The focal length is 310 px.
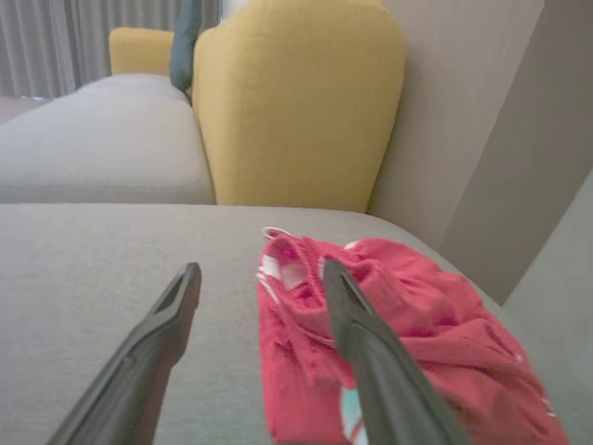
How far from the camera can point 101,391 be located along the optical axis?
54mm

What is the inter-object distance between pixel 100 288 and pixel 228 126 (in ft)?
1.262

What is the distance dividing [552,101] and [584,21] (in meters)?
0.094

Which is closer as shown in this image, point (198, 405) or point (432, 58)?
point (198, 405)

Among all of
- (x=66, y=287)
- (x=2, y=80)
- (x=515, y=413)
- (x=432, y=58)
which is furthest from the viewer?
(x=2, y=80)

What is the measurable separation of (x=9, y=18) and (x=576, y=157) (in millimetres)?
4089

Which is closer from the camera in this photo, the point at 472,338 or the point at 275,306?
the point at 472,338

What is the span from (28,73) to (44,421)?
395.9cm

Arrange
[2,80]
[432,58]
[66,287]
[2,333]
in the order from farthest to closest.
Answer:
1. [2,80]
2. [432,58]
3. [66,287]
4. [2,333]

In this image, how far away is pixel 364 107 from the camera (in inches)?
21.63

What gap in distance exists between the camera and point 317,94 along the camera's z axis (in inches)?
20.17

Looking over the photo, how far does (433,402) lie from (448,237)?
505 mm

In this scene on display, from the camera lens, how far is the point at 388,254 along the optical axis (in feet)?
0.794

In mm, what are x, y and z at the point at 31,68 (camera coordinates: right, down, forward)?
(-2593, -1537, 2740)

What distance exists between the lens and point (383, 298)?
0.484 ft

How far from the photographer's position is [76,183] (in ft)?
1.667

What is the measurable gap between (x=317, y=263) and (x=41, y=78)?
3919 millimetres

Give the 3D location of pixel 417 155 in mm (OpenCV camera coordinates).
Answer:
(207, -115, 566)

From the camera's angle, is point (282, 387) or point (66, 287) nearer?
point (282, 387)

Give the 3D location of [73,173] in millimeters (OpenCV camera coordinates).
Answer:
(-408, -91, 516)

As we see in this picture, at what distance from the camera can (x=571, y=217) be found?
57.5 cm

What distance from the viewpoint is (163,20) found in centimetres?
302.2

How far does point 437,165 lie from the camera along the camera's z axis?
529 millimetres
